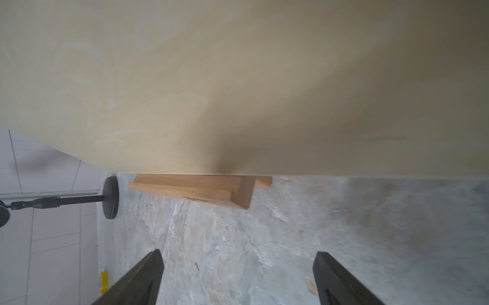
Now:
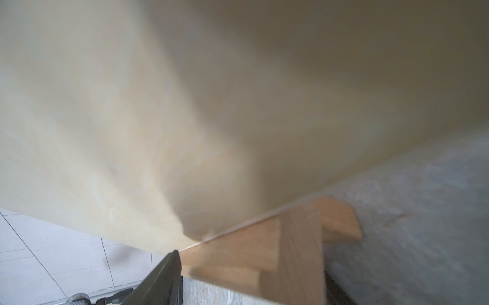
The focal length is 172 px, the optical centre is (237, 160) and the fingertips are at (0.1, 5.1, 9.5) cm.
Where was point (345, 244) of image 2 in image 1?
[261, 188]
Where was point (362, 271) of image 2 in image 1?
[264, 201]
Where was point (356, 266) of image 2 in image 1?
[263, 199]
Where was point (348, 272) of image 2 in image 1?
[258, 201]
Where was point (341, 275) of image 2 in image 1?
[255, 202]
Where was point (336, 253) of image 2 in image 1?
[256, 192]
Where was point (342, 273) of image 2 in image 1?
[255, 201]
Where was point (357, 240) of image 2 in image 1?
[267, 188]
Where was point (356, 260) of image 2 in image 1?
[264, 196]
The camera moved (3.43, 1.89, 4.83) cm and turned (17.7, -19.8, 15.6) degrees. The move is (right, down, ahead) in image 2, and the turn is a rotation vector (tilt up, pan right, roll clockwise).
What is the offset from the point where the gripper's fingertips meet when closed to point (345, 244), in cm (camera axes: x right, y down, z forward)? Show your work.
Same point in image 1: (261, 188)
Lens distortion: small
Corrected for the turn = (261, 188) rotated by (-17.7, 19.8, -15.6) degrees = (351, 236)
Shift in y = 236 - 244 = -8 px, too small to triangulate
Depth ≈ 8.2 cm
Right of the camera ≈ 5.2 cm
Down from the camera ≈ 3.7 cm
From the fingertips = (right, down, depth) - fingertips = (5.2, 3.7, 8.2) - (0.1, 5.1, 9.5) = (5.1, -1.4, -1.3) cm
Between the fingers? no
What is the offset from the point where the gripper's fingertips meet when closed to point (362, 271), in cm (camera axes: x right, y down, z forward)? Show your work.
Same point in image 1: (264, 201)
Lens distortion: small
Corrected for the turn = (264, 201) rotated by (-17.7, 19.8, -15.6) degrees = (363, 254)
Shift in y = 254 - 271 = -17 px
Pixels from centre = 254 - 160 = 94 px
Depth = (focal length × move down - pixels from centre × move ahead) / shift = (172 × 1.89 - 94 × 4.83) / (-17) = (325.08 - 454.02) / (-17) = -128.94 / (-17) = 7.6 cm
Right of the camera ≈ 5.6 cm
Down from the camera ≈ 4.6 cm
From the fingertips = (right, down, depth) - fingertips = (5.6, 4.6, 7.6) - (0.1, 5.1, 9.5) = (5.5, -0.5, -1.9) cm
Between the fingers? no
